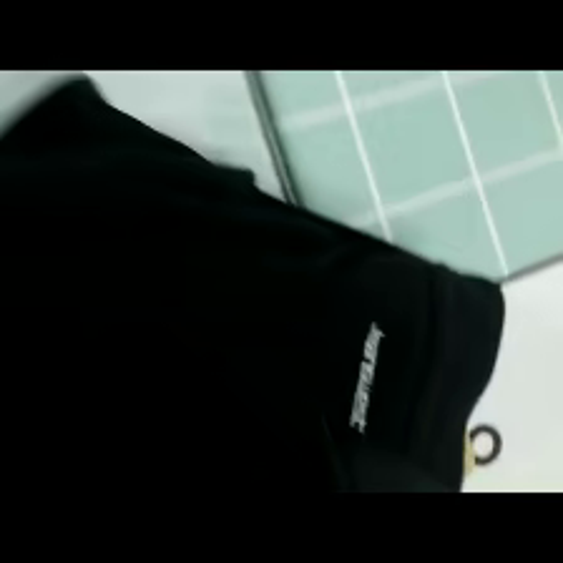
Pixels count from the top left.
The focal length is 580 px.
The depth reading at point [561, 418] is 12.4 inches.
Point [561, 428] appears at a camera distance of 12.4 inches.
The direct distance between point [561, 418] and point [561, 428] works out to 0.2 inches.
